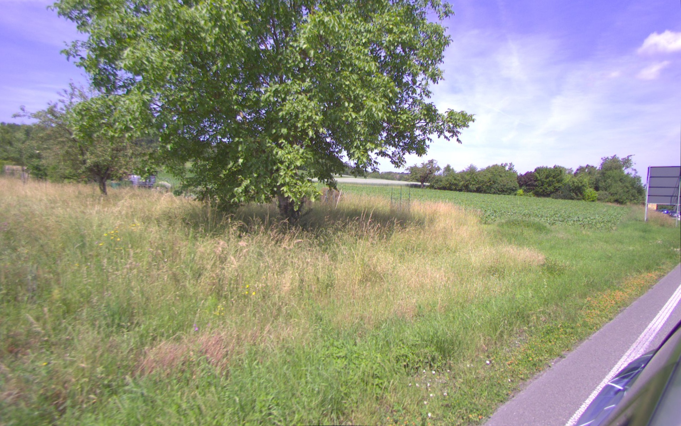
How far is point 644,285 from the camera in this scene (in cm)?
686

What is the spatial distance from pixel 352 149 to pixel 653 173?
122ft

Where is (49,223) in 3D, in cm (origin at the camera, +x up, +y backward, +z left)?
(-26, -659, 536)

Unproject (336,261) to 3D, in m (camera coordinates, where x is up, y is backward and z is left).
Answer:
(-1.03, -7.12, -0.01)

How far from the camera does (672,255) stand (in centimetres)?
1097

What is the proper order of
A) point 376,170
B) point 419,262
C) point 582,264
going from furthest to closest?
point 376,170, point 582,264, point 419,262

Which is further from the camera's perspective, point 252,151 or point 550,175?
point 550,175

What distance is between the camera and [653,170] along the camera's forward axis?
3196 centimetres

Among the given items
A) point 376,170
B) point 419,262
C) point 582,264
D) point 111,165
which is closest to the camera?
point 419,262

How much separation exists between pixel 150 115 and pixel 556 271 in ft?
32.0

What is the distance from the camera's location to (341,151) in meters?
8.05

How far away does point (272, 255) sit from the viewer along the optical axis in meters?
6.54

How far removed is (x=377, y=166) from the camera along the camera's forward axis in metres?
13.4

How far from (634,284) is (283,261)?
22.7ft

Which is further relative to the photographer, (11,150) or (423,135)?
(11,150)

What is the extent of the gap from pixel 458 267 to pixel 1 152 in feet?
89.3

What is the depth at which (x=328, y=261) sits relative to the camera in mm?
7125

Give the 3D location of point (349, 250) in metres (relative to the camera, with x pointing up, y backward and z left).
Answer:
(-0.84, -7.43, -0.30)

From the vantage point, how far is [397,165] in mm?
10922

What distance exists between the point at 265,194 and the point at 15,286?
4602 mm

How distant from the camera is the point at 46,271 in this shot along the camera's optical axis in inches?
193

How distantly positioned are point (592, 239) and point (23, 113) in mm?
23802
